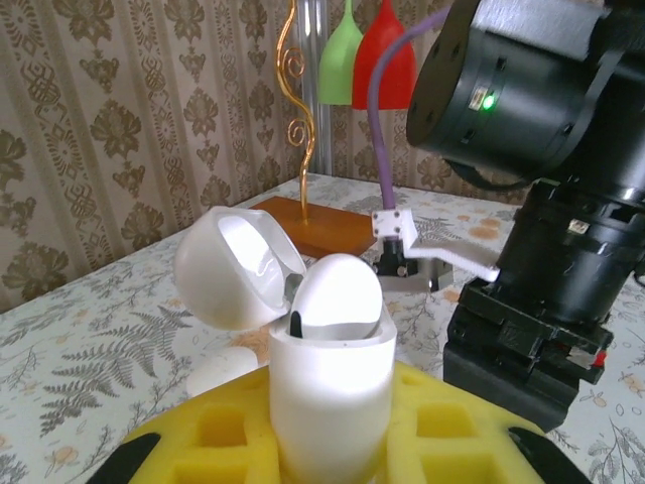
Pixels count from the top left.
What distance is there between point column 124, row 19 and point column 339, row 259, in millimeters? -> 560 millimetres
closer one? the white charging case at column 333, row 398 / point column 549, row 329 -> The white charging case at column 333, row 398
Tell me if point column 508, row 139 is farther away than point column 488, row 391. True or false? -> False
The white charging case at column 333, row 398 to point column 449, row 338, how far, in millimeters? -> 163 millimetres
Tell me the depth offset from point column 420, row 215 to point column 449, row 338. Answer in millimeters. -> -417 millimetres
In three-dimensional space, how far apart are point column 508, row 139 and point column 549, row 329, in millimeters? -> 82 millimetres
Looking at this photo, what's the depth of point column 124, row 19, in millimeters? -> 482 millimetres
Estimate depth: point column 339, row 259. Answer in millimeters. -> 66 millimetres
